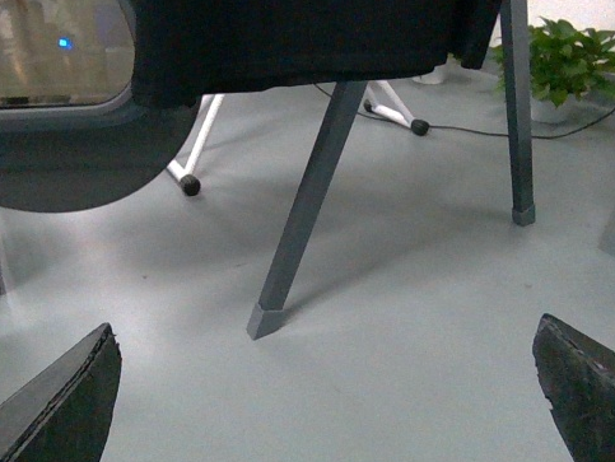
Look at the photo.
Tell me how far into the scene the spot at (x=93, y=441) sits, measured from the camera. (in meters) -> 0.09
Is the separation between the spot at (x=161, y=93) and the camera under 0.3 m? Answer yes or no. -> no
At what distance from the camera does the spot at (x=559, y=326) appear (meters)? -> 0.10
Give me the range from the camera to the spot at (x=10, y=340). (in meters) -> 0.85
